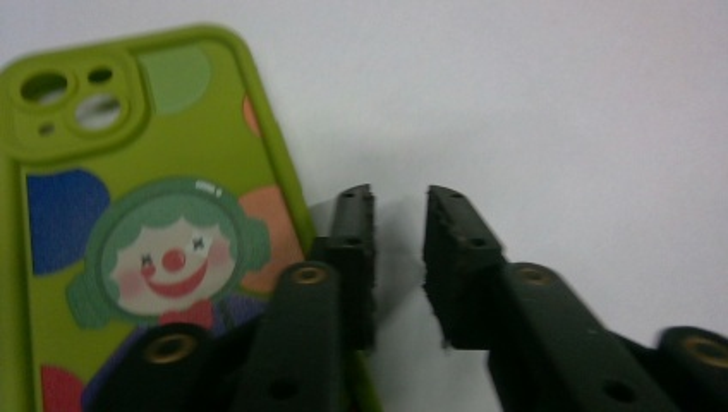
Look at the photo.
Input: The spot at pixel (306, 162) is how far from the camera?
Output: approx. 122 mm
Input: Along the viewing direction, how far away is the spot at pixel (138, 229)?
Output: approx. 98 mm
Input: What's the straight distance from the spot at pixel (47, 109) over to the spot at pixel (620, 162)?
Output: approx. 189 mm
